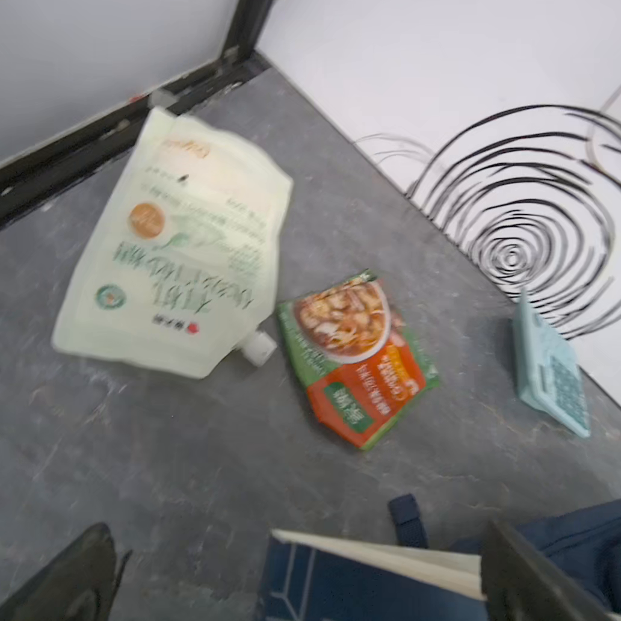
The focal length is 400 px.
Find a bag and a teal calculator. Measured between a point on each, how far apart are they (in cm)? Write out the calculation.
Bag: pixel (174, 277), depth ≈ 29.6 cm
Teal calculator: pixel (551, 390), depth ≈ 44.3 cm
Difference across the image ≈ 38.3 cm
Depth difference = 44.3 - 29.6 = 14.7 cm
Straight-line distance = √(difference across the image² + depth difference²) = √(38.3² + 14.7²) = 41.0 cm
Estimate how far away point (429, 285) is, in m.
0.456
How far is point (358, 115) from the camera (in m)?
0.522
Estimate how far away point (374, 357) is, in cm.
35.4
